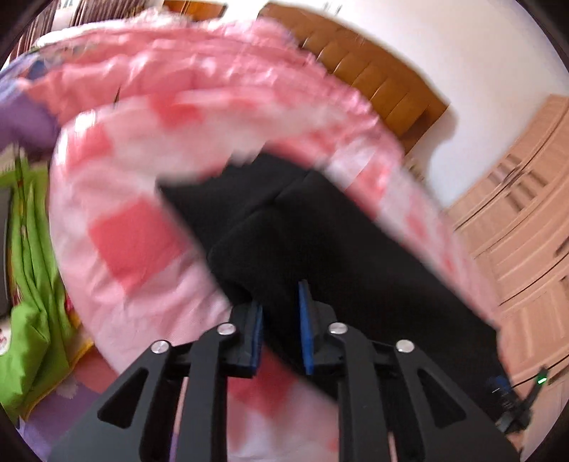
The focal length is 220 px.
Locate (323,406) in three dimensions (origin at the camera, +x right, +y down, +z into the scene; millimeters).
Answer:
(27, 119, 115)

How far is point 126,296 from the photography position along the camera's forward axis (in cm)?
10.0

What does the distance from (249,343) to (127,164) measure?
165 mm

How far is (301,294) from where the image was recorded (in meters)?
0.107

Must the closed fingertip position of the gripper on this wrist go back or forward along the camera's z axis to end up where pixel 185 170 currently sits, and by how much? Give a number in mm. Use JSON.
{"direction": "forward", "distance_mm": 41}

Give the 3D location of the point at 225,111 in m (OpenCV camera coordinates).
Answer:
(-0.072, -0.152, 0.234)

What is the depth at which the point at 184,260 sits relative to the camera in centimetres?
13.2

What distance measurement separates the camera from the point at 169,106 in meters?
0.187

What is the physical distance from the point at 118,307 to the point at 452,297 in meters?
0.372

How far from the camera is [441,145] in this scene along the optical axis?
1282mm

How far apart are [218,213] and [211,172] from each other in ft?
0.194

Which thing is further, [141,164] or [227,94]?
[227,94]

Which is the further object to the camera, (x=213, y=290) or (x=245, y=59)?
(x=245, y=59)

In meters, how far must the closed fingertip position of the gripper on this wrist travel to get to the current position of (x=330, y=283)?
0.046

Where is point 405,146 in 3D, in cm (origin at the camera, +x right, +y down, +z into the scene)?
(91.5, -65.6, 137.8)

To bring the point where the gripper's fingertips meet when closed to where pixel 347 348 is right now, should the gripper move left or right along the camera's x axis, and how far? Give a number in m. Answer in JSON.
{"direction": "right", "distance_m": 0.022}

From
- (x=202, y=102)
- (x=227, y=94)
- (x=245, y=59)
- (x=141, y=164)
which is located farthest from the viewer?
(x=245, y=59)

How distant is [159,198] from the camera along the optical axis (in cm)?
14.5

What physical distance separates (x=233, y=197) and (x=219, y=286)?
0.066 meters

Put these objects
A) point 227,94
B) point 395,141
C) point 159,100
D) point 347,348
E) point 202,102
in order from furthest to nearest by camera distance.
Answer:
point 395,141, point 227,94, point 202,102, point 159,100, point 347,348

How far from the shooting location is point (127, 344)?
0.281ft

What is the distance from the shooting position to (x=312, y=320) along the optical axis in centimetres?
8.5

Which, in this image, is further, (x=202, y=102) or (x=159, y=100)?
(x=202, y=102)

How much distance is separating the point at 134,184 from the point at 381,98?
1628 mm

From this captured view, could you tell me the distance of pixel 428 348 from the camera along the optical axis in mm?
180

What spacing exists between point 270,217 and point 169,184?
0.290 feet

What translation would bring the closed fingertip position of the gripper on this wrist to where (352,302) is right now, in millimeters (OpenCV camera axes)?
(55, 21, 33)
